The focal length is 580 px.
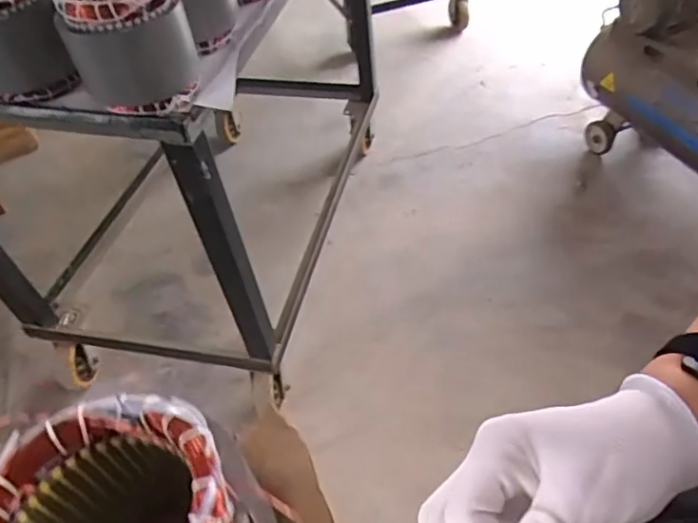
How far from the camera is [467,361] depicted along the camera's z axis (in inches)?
63.48

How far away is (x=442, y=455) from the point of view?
4.746 feet

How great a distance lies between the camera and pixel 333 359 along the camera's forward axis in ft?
5.315

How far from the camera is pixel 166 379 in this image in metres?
1.516

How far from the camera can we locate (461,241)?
179.8 centimetres

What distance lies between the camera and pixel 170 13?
0.779m

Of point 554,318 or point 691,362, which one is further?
point 554,318

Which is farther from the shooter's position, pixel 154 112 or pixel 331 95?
pixel 331 95

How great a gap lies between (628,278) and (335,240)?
943 millimetres

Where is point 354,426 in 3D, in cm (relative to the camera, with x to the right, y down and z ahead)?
(2.3, 43.3, 152.5)

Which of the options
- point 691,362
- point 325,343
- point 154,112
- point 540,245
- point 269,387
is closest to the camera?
point 691,362

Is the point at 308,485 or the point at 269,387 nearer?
the point at 308,485

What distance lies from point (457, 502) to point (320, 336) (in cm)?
141.3

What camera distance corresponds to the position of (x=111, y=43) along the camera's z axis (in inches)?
29.98

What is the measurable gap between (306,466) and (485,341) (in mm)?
1267

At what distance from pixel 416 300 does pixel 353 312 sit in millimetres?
192

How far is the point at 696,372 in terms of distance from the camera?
0.259m

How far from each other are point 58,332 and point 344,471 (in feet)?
2.454

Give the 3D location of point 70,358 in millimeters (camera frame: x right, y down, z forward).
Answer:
(-681, 244, 1518)

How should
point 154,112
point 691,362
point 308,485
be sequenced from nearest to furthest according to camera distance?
point 691,362, point 308,485, point 154,112

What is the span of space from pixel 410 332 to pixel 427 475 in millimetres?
406

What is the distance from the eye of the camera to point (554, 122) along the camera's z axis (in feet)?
7.735

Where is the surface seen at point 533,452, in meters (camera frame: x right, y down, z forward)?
(0.079, 0.081, 0.239)
